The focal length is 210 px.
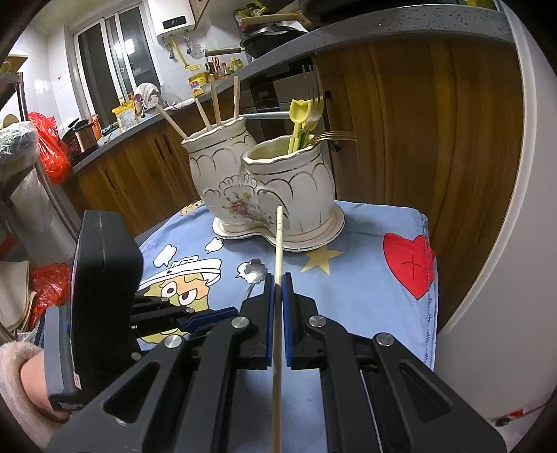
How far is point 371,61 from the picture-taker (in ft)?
0.841

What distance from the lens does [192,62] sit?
1318 millimetres

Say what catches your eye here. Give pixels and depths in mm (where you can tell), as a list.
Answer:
- chopstick [277,314]
- forks [315,105]: 177 mm

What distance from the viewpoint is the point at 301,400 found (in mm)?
119

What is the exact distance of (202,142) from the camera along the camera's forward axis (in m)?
0.202

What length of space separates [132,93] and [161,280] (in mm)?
2013

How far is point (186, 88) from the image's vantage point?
4.570 ft

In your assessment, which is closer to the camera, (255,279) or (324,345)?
(324,345)

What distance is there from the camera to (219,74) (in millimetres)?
1317

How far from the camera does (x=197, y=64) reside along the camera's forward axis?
4.272 feet

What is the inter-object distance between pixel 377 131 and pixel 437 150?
129mm

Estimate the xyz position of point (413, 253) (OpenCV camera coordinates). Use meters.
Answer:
(0.147, 0.027, 0.197)

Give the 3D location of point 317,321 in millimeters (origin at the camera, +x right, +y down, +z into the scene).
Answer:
(16, 37, 78)

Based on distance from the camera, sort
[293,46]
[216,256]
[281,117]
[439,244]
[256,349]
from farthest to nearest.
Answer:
[281,117] → [293,46] → [439,244] → [216,256] → [256,349]

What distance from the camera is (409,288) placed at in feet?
0.551

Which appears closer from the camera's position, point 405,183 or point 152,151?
point 405,183

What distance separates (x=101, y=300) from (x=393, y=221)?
11.26 inches

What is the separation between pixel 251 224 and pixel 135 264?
0.200 meters
